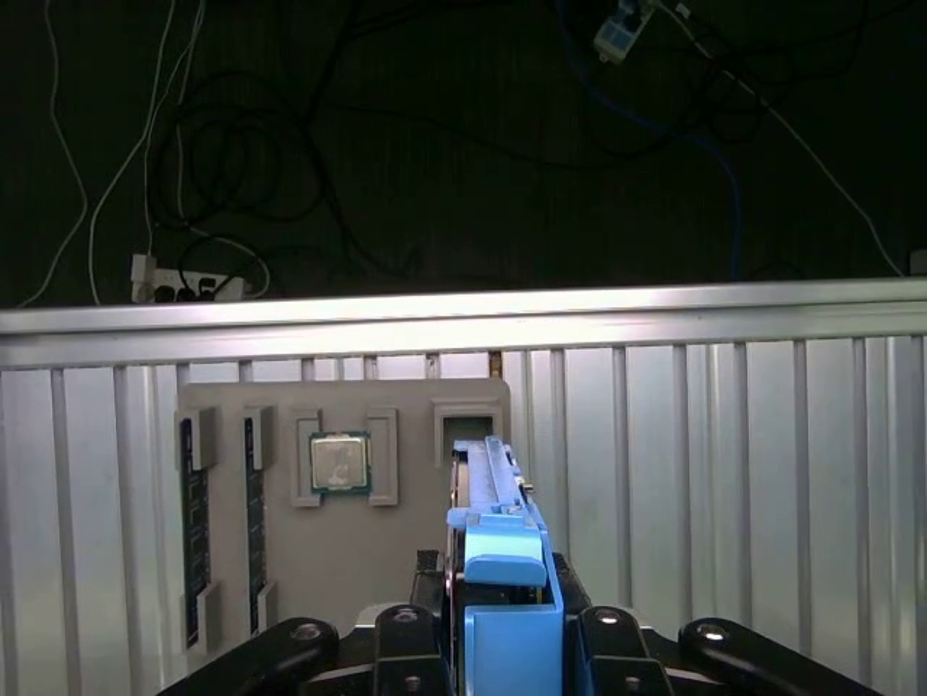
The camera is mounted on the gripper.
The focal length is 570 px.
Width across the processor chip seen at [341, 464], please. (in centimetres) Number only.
3.6
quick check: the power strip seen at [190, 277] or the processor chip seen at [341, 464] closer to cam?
processor chip
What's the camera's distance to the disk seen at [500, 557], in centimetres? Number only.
12.5
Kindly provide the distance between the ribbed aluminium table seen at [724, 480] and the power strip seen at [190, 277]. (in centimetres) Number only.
113.7
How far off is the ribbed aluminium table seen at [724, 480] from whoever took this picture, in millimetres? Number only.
374
